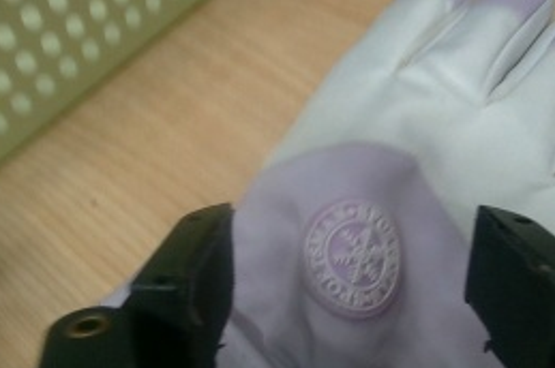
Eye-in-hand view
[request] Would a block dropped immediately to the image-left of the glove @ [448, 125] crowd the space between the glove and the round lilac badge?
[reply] yes
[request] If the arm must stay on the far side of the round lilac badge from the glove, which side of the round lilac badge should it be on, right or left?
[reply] left
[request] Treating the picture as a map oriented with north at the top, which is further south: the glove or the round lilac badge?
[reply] the round lilac badge
